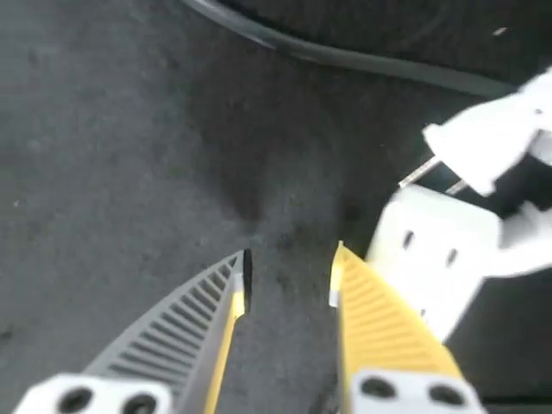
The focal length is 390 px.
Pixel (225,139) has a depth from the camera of 122 millimeters.
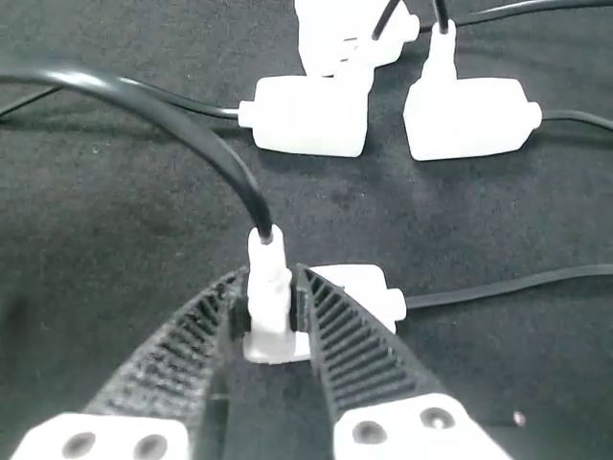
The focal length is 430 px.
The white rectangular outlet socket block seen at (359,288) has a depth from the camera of 138 millimeters.
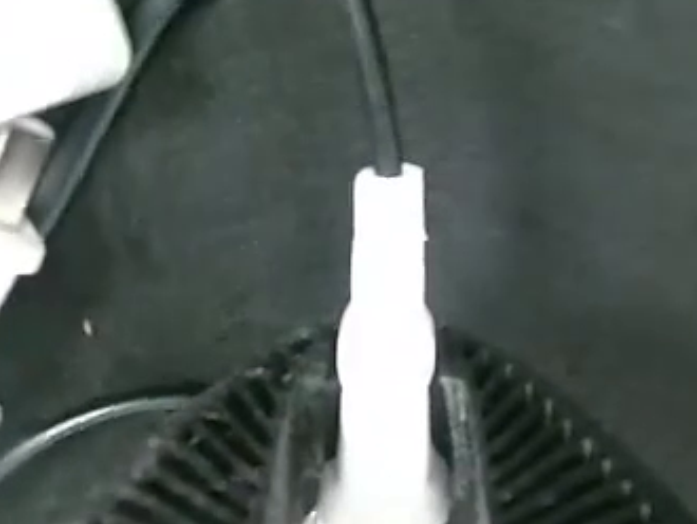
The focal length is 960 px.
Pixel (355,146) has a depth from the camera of 145 millimeters.
